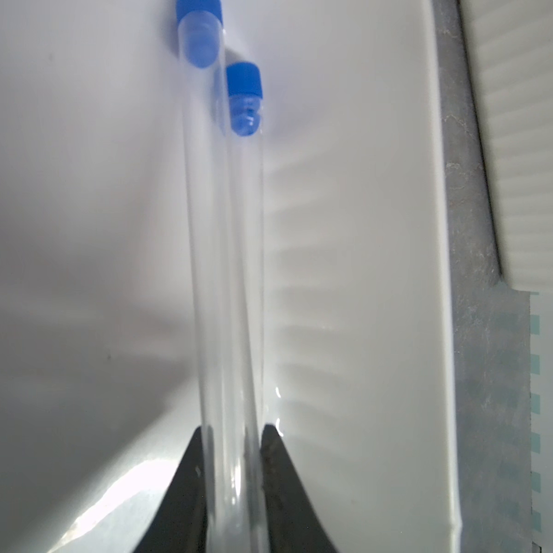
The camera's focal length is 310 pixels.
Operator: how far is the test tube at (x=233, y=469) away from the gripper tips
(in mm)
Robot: 15
